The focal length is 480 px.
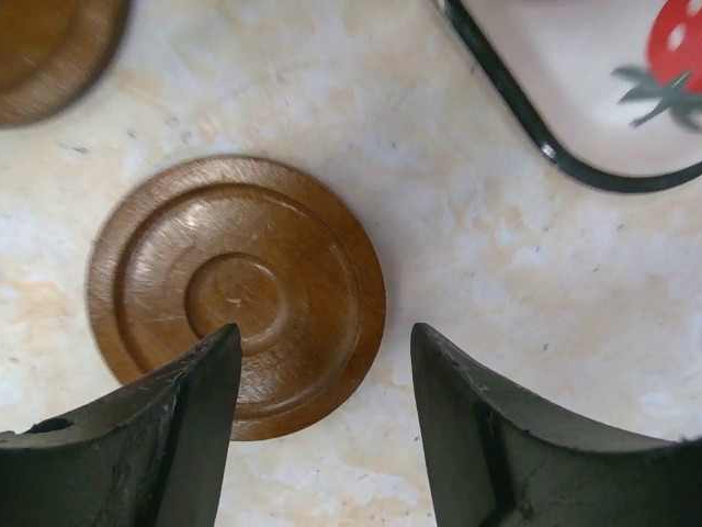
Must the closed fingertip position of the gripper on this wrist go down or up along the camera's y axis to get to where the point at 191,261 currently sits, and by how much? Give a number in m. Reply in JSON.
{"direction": "up", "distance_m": 0.022}

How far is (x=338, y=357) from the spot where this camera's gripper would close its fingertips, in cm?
3.6

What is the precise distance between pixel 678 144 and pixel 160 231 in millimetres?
186

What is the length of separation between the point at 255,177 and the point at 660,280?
16.2 centimetres

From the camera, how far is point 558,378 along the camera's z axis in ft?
0.65

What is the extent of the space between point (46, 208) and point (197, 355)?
10.8cm

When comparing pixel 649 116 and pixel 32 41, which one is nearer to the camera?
pixel 32 41

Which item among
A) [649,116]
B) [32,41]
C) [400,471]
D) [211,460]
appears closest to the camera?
[211,460]

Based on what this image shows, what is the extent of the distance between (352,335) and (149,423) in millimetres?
111

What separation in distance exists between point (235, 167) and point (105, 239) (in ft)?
0.17

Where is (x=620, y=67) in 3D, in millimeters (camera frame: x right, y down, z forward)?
(93, -68, 166)

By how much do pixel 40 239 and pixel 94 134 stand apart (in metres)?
0.05

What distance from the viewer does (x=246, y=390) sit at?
0.18m

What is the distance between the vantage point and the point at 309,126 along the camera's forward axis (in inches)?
6.66

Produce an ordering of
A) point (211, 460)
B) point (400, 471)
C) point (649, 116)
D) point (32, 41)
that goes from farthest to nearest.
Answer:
1. point (400, 471)
2. point (649, 116)
3. point (32, 41)
4. point (211, 460)

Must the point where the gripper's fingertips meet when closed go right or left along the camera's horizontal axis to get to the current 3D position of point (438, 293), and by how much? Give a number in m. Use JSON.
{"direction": "right", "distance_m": 0.042}

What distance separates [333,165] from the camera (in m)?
0.17

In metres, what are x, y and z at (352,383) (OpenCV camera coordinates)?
(0.000, 0.046, 0.182)

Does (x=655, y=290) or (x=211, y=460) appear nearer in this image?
(x=211, y=460)

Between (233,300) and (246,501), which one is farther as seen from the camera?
(246,501)

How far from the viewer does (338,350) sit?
181mm

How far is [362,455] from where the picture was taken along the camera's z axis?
0.661 feet

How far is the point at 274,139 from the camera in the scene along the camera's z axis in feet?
0.56

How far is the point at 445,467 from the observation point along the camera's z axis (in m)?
0.10

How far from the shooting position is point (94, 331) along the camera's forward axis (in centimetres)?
17.3

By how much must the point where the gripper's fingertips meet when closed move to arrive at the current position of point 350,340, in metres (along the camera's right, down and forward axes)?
(0.008, 0.008, 0.031)

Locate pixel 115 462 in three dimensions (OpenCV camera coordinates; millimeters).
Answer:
(-30, 26, 60)
